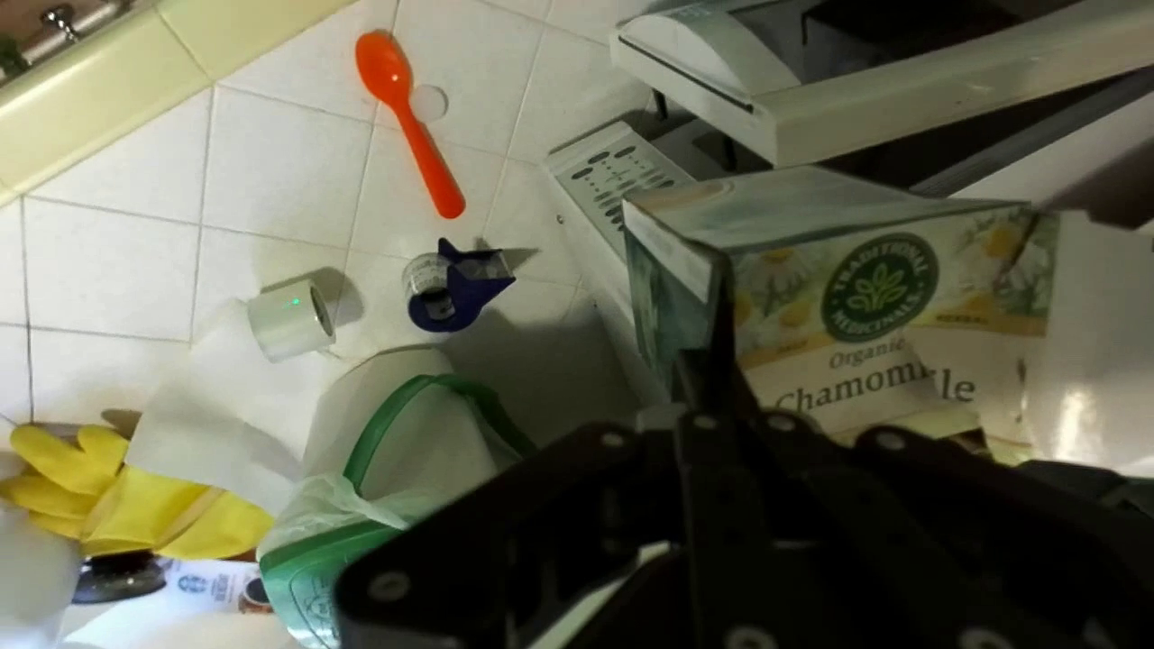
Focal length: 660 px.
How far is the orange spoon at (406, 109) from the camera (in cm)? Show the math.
True size ≈ 15.3 cm
Endpoints: (364, 35), (463, 209)
Size in pixels = √((463 - 364)² + (209 - 35)²) = 200 px
Distance = focal length × true size / size in pixels = 660 × 15.3 / 200 = 50.5 cm
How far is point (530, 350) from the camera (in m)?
0.682
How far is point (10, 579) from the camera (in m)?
0.529
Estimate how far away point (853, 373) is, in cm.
17.5
